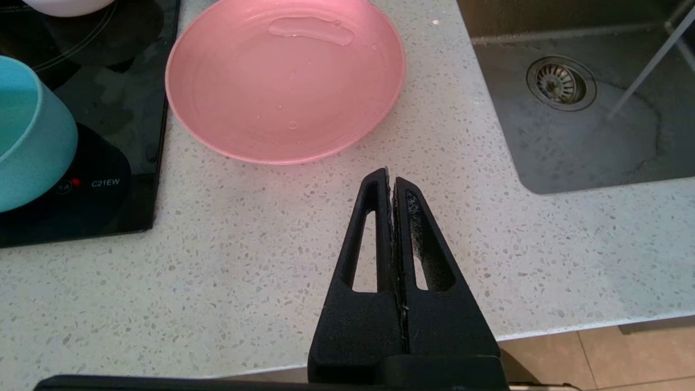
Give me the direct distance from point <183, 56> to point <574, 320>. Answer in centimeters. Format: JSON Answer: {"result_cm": 37.8}
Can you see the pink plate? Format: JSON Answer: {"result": true}
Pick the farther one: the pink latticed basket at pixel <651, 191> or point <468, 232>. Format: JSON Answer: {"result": null}
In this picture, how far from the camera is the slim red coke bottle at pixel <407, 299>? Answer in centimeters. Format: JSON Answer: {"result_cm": null}
